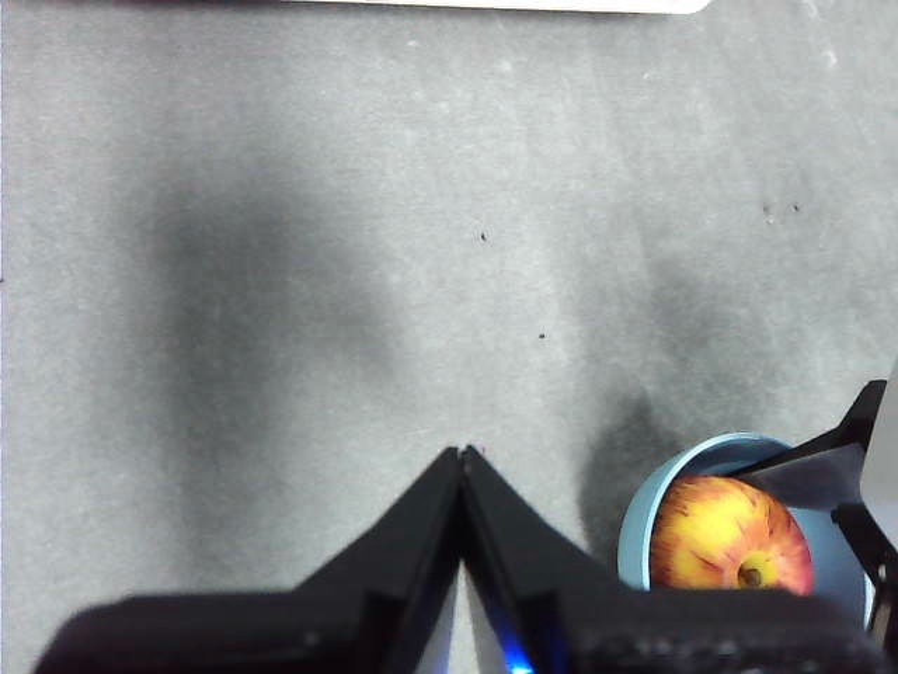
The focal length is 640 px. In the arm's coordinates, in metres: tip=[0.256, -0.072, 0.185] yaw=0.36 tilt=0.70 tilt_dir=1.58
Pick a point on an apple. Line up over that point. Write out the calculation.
Apple: pixel (721, 534)
Where the gripper would land: (353, 515)
Error right in the picture ≈ 0.146 m
Error up in the picture ≈ -0.010 m
Picture right, in the arm's axes = (cos(yaw), sin(yaw)) = (cos(0.36), sin(0.36)) = (0.936, 0.352)
Picture up, in the arm's axes = (-sin(yaw), cos(yaw)) = (-0.352, 0.936)
Move = error right × picture right + error up × picture up = 0.146 × (0.936, 0.352) + (-0.010) × (-0.352, 0.936) = (0.140, 0.042) m
New position = tip + move = (0.256, -0.072) + (0.140, 0.042) = (0.396, -0.030) m
Distance to move = √(0.140² + 0.042²) = 0.146 m
Lined up to begin with (within 0.02 m)? 0.146 ≥ 0.02, so no
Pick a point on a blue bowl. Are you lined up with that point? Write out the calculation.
Blue bowl: pixel (839, 579)
Where the gripper would land: (353, 515)
Error right in the picture ≈ 0.219 m
Error up in the picture ≈ -0.030 m
Picture right, in the arm's axes = (cos(yaw), sin(yaw)) = (cos(0.36), sin(0.36)) = (0.936, 0.352)
Picture up, in the arm's axes = (-sin(yaw), cos(yaw)) = (-0.352, 0.936)
Move = error right × picture right + error up × picture up = 0.219 × (0.936, 0.352) + (-0.030) × (-0.352, 0.936) = (0.216, 0.049) m
New position = tip + move = (0.256, -0.072) + (0.216, 0.049) = (0.472, -0.023) m
Distance to move = √(0.216² + 0.049²) = 0.221 m
Lined up (within 0.02 m)? 0.221 ≥ 0.02, so no
